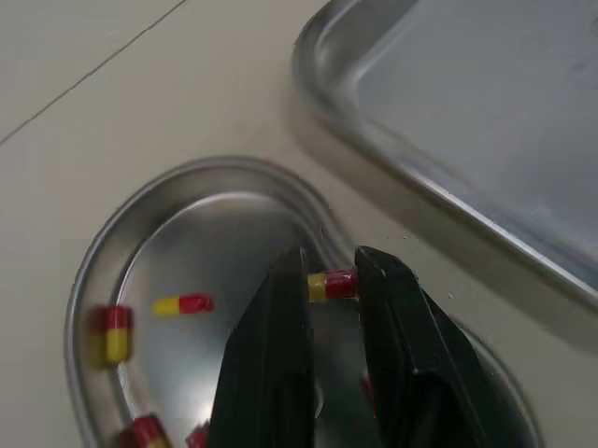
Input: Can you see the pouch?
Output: Nope
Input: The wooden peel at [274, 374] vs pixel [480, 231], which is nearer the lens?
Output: I don't see any wooden peel in this image.
